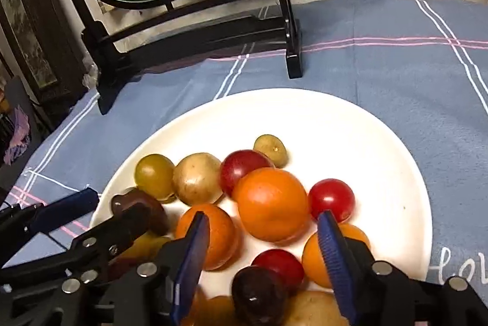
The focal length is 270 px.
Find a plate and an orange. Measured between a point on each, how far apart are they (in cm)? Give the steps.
Plate: pixel (330, 137), depth ≈ 21.5 cm
Orange: pixel (269, 196), depth ≈ 15.0 cm
Offset across the image ≈ 6.2 cm
Depth offset = 21.5 − 15.0 = 6.5 cm
Straight-line distance = √(offset across the image² + depth offset²) = √(6.2² + 6.5²) = 9.0 cm
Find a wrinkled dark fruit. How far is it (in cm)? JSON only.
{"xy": [260, 295], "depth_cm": 10.5}
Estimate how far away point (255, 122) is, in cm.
25.0
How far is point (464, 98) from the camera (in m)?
0.209
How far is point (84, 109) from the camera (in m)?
0.430
